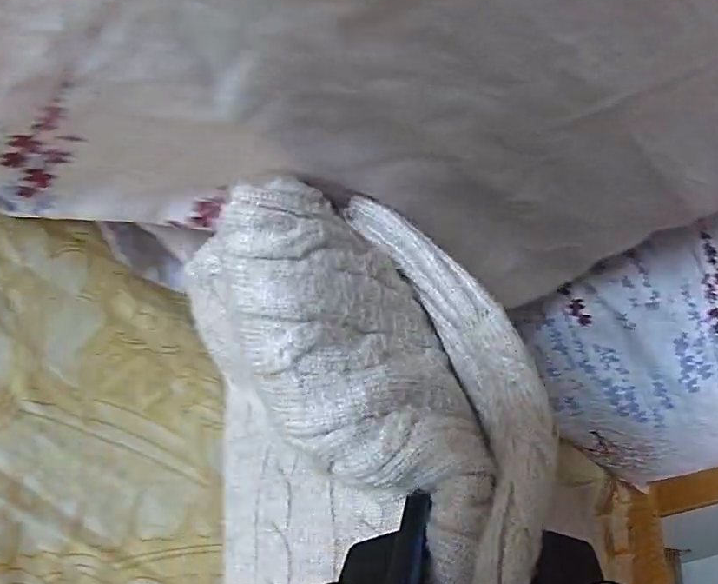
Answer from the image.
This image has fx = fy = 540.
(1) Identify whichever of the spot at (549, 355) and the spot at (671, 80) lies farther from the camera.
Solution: the spot at (549, 355)
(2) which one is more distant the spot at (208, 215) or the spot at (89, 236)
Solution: the spot at (89, 236)
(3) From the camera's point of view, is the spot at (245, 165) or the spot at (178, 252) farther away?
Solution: the spot at (178, 252)
